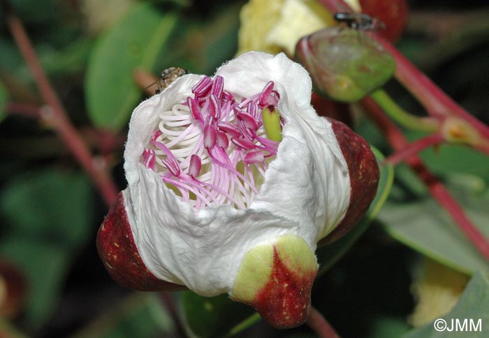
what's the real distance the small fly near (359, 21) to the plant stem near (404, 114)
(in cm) 1.6
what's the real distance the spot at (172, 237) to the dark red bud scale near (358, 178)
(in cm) 2.1
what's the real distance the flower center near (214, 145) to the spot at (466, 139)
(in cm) 4.2
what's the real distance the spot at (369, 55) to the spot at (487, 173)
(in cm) 4.4
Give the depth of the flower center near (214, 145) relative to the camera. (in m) 0.106
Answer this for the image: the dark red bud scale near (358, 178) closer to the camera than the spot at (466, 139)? yes
